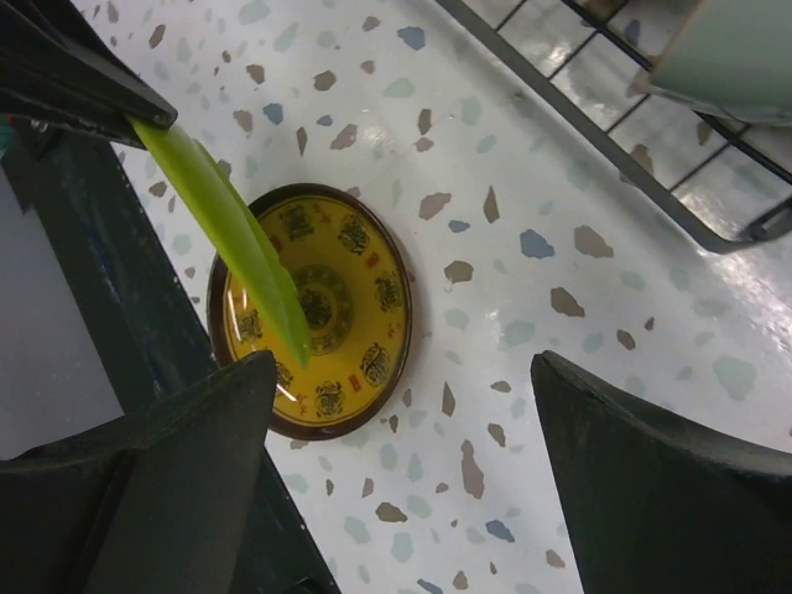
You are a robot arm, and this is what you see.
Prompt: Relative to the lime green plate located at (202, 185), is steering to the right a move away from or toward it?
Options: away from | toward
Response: away from

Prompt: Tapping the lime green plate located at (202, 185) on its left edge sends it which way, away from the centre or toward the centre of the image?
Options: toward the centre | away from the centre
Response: toward the centre

